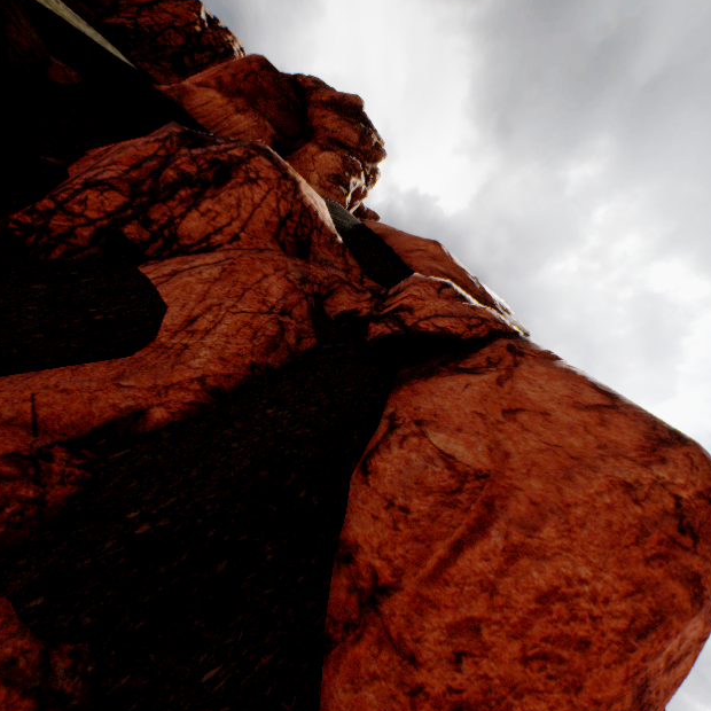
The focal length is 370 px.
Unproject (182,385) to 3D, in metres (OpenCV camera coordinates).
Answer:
(-2.06, 0.36, 4.40)

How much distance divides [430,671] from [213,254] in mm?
6162

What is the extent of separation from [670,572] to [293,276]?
5842 mm

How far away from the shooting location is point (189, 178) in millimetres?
6684

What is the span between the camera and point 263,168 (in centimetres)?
724

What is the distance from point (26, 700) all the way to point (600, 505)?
188 inches

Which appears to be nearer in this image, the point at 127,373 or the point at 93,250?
the point at 127,373

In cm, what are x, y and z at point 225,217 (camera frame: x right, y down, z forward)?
(-234, -249, 664)

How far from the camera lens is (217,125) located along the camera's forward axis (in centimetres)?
1916

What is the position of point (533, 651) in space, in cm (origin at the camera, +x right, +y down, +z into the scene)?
(143, 237, 291)

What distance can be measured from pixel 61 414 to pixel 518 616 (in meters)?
4.72

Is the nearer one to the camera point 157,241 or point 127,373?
point 127,373

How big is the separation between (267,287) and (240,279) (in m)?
0.51

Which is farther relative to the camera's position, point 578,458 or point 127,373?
point 127,373

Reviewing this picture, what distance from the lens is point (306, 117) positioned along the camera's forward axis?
21513mm

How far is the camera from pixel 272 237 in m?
6.76

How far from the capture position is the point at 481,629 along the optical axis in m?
2.99

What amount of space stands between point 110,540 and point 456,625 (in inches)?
123

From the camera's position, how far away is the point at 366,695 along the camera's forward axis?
2.96m

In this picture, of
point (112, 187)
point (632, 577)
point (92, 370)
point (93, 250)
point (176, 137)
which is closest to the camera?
point (632, 577)

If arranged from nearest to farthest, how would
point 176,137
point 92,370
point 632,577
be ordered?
point 632,577, point 92,370, point 176,137

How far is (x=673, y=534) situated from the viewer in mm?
3314

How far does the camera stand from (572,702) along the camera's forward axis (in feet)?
9.33
